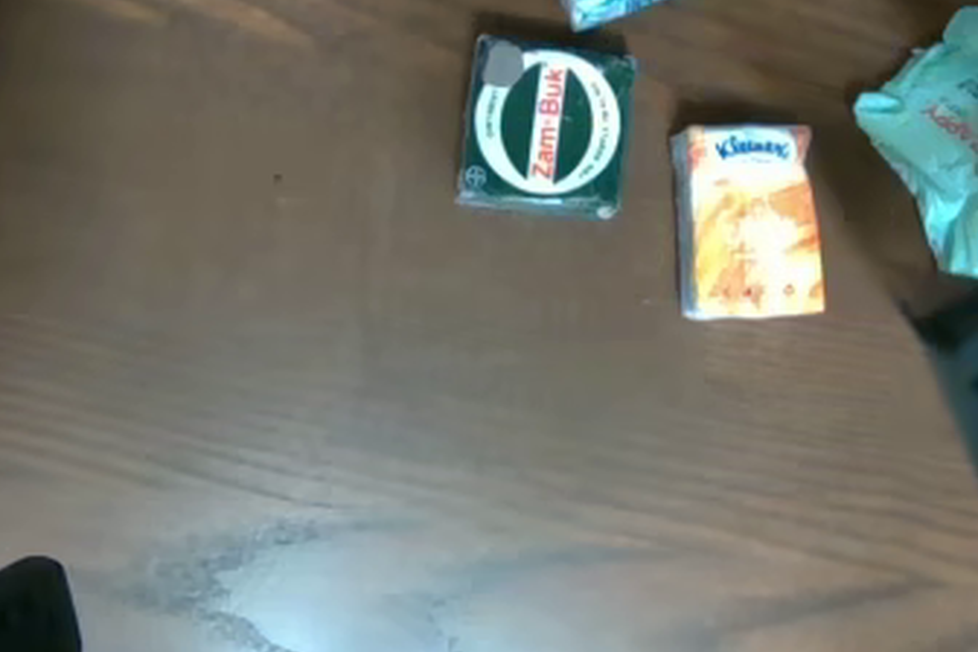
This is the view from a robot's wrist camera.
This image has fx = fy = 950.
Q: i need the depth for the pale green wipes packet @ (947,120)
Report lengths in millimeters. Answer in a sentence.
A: The depth of the pale green wipes packet @ (947,120) is 370 mm.
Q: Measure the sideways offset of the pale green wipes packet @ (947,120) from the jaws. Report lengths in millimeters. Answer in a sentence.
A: The lateral move that lines the hand up with the pale green wipes packet @ (947,120) is 166 mm to the right.
